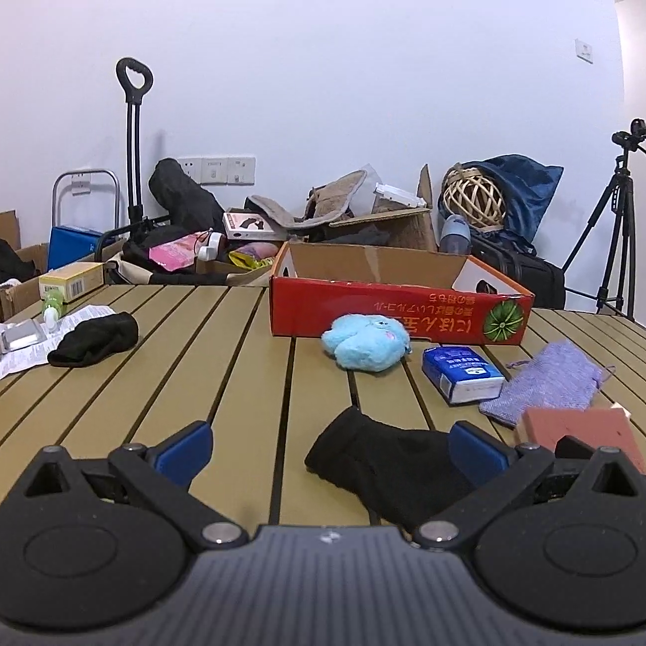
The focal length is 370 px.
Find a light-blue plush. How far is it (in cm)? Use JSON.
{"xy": [367, 341], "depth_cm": 35.6}
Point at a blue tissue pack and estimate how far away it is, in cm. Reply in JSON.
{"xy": [461, 373], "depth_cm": 31.4}
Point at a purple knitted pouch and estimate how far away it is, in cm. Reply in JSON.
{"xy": [546, 390], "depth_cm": 28.3}
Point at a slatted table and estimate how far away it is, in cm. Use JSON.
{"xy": [215, 358], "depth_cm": 37.3}
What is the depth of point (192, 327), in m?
0.440
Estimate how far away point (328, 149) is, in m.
1.031
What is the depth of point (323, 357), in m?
0.390
